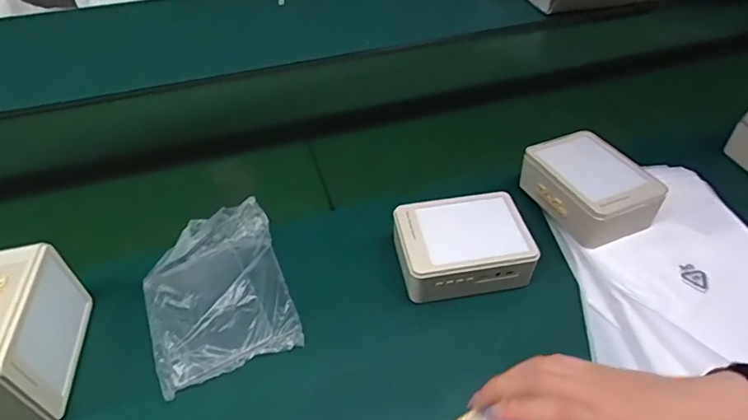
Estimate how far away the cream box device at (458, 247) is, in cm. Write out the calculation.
Edge pixels: (398, 258), (532, 236)
Actual span ≈ 15.2 cm
Span in the image = sqrt((532 - 398)^2 + (258 - 236)^2) = 136 px
Focal length ≈ 500 px
Distance from the camera = focal length * actual span / span in the image = 500 * 15.2 / 136 = 55.9 cm
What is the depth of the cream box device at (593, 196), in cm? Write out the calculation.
Edge pixels: (529, 146), (644, 229)
Actual span ≈ 17.0 cm
Span in the image = sqrt((644 - 529)^2 + (229 - 146)^2) = 142 px
Distance from the camera = focal length * actual span / span in the image = 500 * 17.0 / 142 = 59.9 cm
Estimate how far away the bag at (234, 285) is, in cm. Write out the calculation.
Edge pixels: (148, 324), (281, 270)
Actual span ≈ 15.4 cm
Span in the image = sqrt((281 - 148)^2 + (324 - 270)^2) = 144 px
Distance from the camera = focal length * actual span / span in the image = 500 * 15.4 / 144 = 53.5 cm
